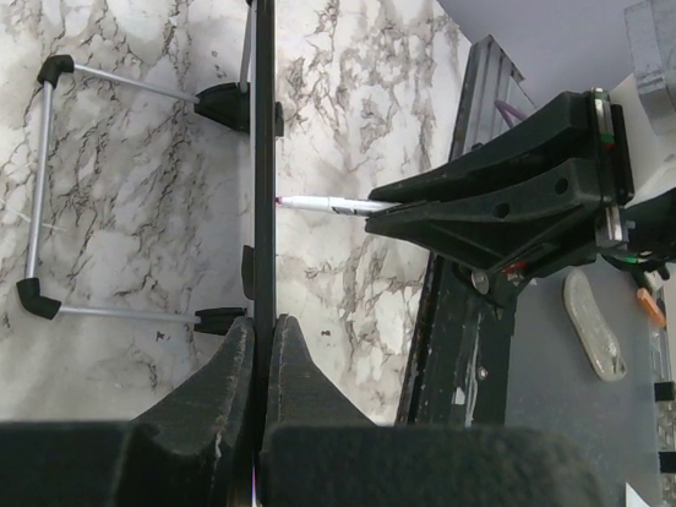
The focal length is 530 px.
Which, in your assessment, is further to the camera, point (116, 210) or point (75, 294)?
point (116, 210)

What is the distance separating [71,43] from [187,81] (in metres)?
0.083

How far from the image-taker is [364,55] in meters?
0.550

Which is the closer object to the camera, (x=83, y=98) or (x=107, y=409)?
(x=107, y=409)

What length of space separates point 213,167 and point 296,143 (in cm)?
9.1

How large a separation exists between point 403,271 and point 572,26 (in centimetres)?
47.9

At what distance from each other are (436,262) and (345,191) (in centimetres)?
12.8

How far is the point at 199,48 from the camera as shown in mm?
396

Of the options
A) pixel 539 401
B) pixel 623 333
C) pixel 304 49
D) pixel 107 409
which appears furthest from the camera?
pixel 623 333

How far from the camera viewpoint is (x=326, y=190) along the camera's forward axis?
451 millimetres

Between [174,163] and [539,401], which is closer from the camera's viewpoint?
[174,163]

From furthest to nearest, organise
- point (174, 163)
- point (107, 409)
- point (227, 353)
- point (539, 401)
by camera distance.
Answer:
point (539, 401), point (174, 163), point (107, 409), point (227, 353)

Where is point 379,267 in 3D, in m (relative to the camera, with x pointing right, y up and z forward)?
(0.035, -0.013, 0.472)

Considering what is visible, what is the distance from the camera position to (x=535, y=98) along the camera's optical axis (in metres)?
0.844

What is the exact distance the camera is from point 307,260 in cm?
41.3

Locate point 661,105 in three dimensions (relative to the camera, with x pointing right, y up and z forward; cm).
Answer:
(12.3, 5.6, 21.4)

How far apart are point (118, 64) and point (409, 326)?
0.315 metres

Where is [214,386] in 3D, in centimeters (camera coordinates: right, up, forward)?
(-2.2, -2.3, 9.1)

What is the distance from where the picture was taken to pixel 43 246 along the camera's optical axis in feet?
0.908

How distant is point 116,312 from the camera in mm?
294

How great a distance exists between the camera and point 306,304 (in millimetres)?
400

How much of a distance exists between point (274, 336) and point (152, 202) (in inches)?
9.35

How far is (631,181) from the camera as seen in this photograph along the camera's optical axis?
9.65 inches
